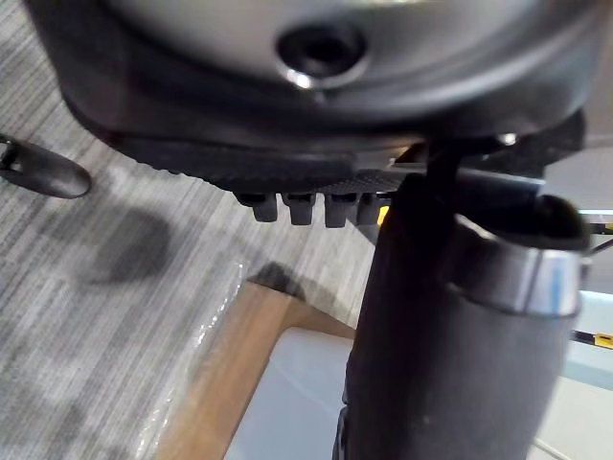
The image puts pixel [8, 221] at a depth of 46.5 centimeters.
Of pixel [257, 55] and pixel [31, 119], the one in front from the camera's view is pixel [257, 55].
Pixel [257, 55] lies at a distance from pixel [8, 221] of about 66.4 centimeters.
